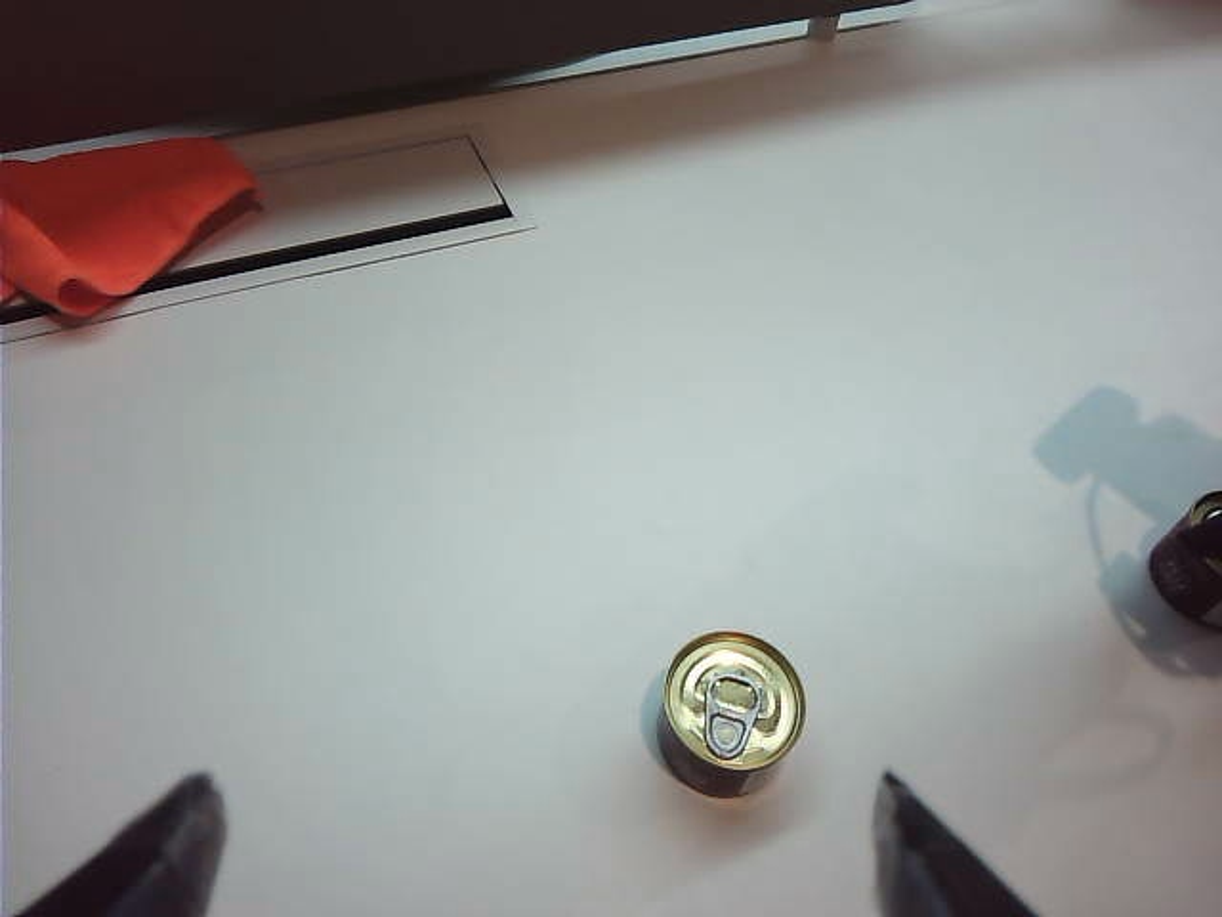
Would the carried can located at 732,717 make it through a 2.8 cm-wide passage? Reply YES or NO. NO
How much distance separates the camera from the carried can located at 732,717? Report lengths in cm. No need to be exact. 33 cm
